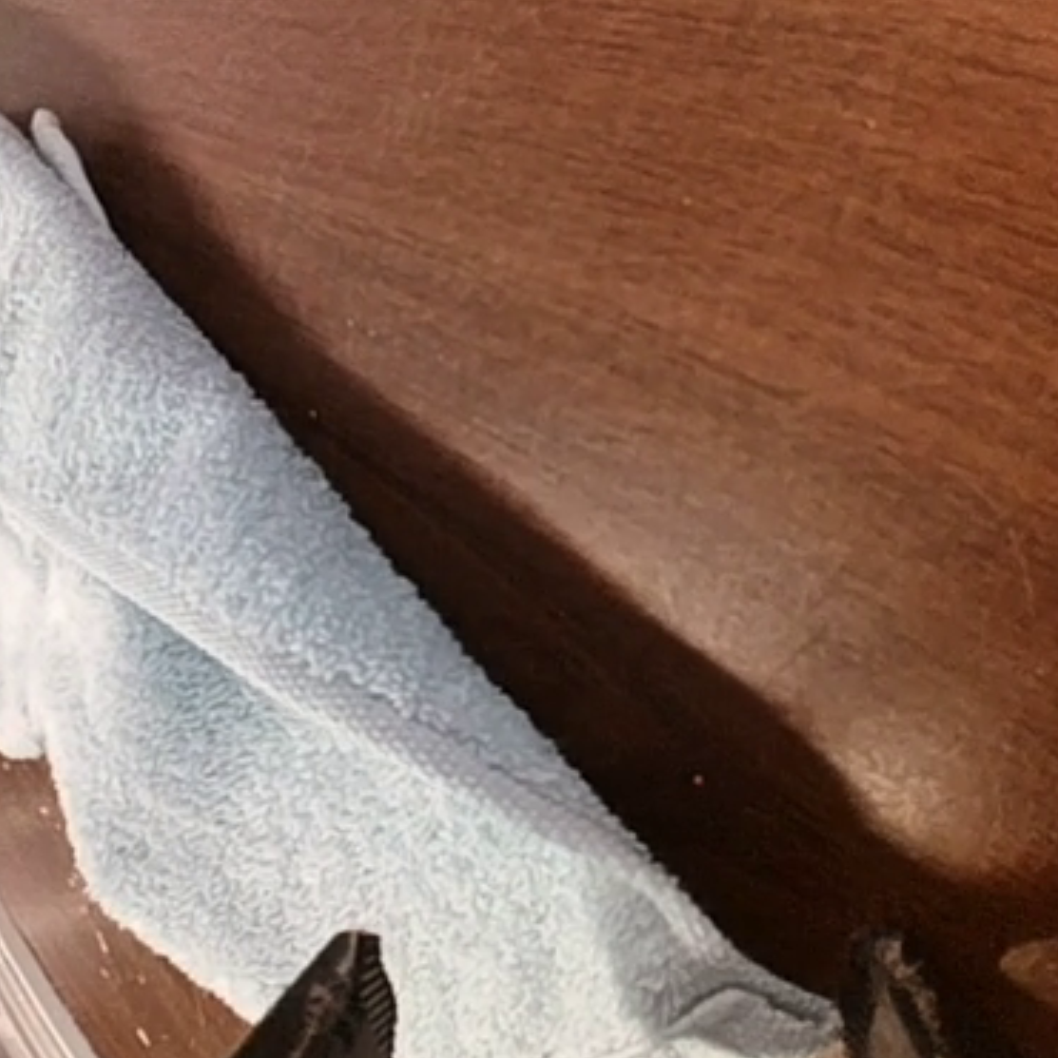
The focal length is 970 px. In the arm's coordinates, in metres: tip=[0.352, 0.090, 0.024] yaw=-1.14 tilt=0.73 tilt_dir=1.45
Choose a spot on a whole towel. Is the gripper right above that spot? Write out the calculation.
Whole towel: pixel (283, 754)
Spot straight below the gripper: (664, 946)
Gap right in the image ≈ -0.060 m
Gap up in the image ≈ 0.011 m
Image right, in the arm's axes = (cos(yaw), sin(yaw)) = (cos(-1.14), sin(-1.14)) = (0.418, -0.909)
Image up, in the arm's axes = (-sin(yaw), cos(yaw)) = (0.909, 0.418)
Move = gap right × image right + gap up × image up = -0.060 × (0.418, -0.909) + 0.011 × (0.909, 0.418) = (-0.015, 0.059) m
New position = tip + move = (0.352, 0.090) + (-0.015, 0.059) = (0.337, 0.149) m
Distance to move = √((-0.015)² + 0.059²) = 0.061 m
Lined up (within 0.02 m)? 0.061 ≥ 0.02, so no
